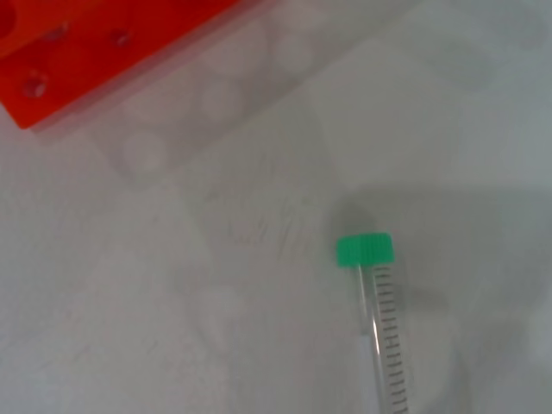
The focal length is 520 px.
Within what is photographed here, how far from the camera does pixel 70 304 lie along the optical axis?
205mm

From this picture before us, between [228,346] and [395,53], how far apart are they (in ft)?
0.525

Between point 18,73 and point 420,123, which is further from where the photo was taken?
point 420,123

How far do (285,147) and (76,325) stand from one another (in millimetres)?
114

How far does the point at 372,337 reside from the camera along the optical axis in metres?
0.229

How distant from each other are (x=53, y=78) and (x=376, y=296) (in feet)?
0.517

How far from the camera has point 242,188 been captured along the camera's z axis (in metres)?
0.229

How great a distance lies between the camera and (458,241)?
253 millimetres

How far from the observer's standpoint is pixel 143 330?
0.688ft

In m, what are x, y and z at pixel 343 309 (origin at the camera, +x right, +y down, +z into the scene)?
(0.027, 0.045, 0.231)

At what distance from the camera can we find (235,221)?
226mm

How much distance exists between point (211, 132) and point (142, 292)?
0.243 feet

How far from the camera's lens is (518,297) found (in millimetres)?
256

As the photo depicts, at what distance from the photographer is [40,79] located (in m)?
0.192

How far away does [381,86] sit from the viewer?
0.254 m

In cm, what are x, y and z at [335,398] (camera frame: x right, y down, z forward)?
(2.3, 8.1, 22.3)

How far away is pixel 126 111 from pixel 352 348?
0.463 feet

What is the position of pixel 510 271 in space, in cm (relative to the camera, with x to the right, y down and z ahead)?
(11.2, 3.1, 25.8)

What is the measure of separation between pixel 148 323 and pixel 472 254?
15.4cm
